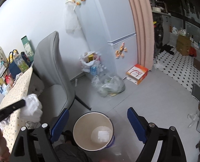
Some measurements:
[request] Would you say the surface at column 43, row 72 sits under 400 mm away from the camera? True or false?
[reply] false
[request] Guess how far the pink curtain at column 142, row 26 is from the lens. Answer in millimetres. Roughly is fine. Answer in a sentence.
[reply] Its depth is about 719 mm.
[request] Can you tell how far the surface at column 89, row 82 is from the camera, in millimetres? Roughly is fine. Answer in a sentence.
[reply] I'd say 1304 mm.
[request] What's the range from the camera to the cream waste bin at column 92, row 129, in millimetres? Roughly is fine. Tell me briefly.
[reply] Somewhere near 597 mm.
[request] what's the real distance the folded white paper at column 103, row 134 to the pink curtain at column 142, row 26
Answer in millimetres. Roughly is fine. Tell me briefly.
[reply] Estimated: 1162 mm.
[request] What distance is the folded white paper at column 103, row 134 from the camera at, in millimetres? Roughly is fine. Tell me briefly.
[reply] Depth: 550 mm.
